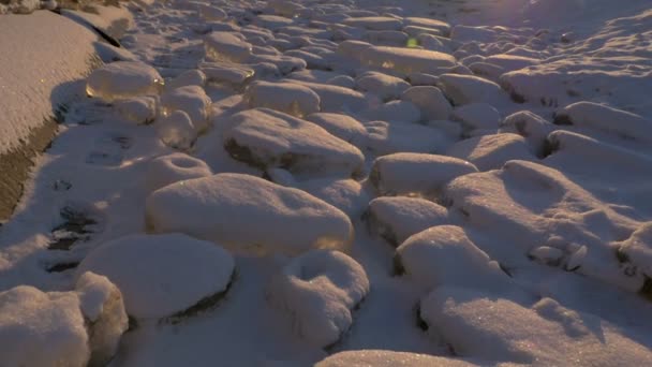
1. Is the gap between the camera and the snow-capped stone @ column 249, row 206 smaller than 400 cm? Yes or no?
Yes
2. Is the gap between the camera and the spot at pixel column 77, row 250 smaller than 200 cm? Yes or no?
No
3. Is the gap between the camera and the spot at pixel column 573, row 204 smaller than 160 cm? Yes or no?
No
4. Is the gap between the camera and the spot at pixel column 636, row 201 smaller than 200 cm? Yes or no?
No
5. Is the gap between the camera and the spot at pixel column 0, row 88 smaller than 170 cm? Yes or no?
No
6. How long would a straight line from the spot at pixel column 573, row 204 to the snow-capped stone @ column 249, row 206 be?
~125.3 cm
